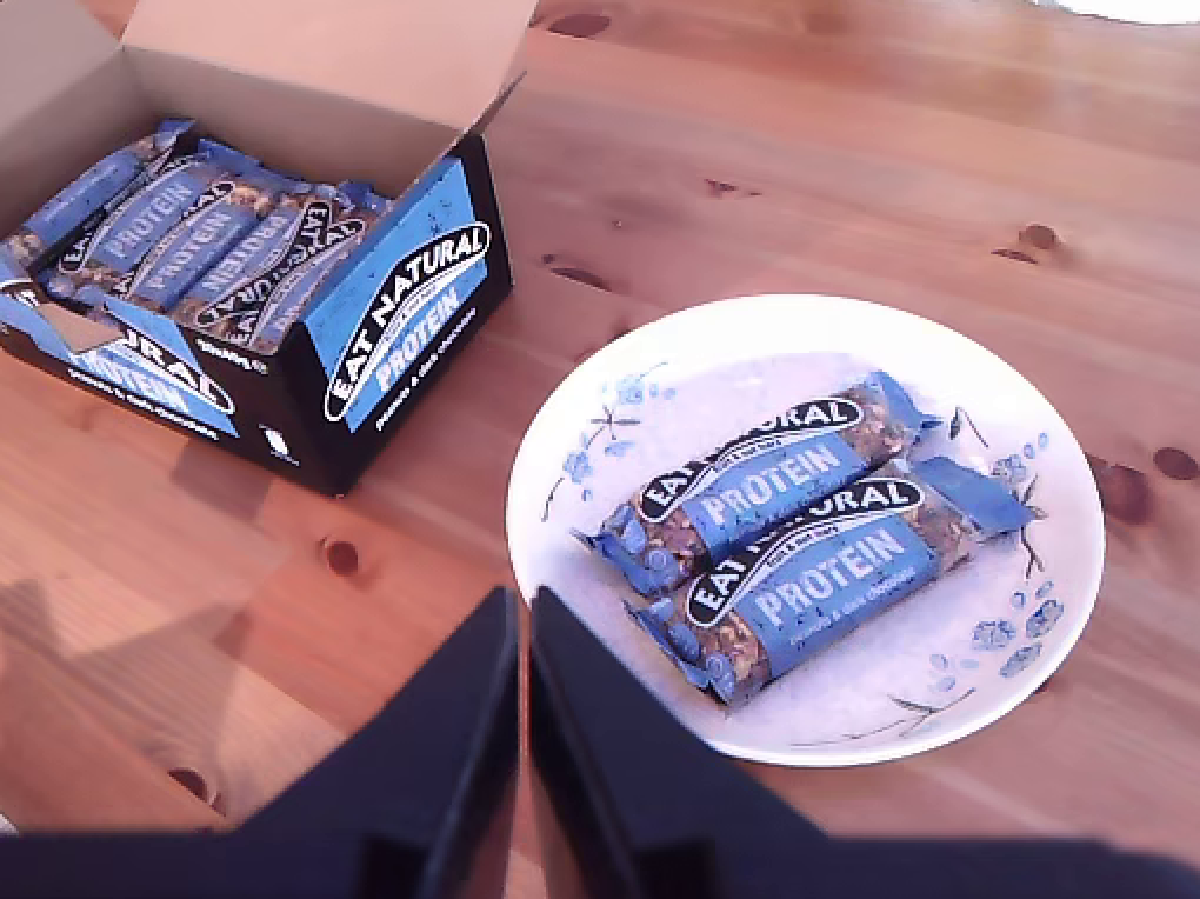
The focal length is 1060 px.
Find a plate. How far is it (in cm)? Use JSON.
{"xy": [1055, 629], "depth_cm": 31.8}
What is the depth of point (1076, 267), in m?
0.46
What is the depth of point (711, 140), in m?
0.57
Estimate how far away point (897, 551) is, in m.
0.35
